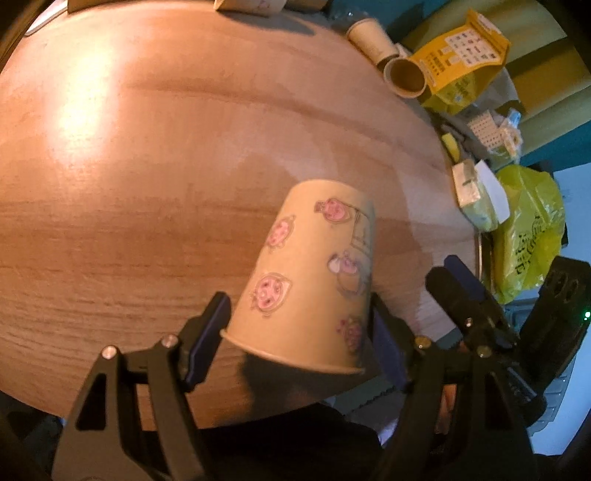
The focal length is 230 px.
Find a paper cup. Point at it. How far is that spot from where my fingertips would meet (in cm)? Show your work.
Where the fingertips would meet: pixel (295, 299), depth ≈ 13.1 cm
Paper cup: pixel (302, 308), depth ≈ 7.8 cm
Forward = object depth - fingertip depth = 7.8 - 13.1 = -5.3 cm
Right of the fingertips ≈ 0.3 cm
Down from the fingertips ≈ -1.1 cm
Straight-line distance = sqrt(forward^2 + right^2 + down^2) = sqrt((-5.3)^2 + 0.3^2 + (-1.1)^2) = 5.4 cm
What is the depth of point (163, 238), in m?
0.118
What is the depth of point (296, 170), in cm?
17.1
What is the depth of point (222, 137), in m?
0.146
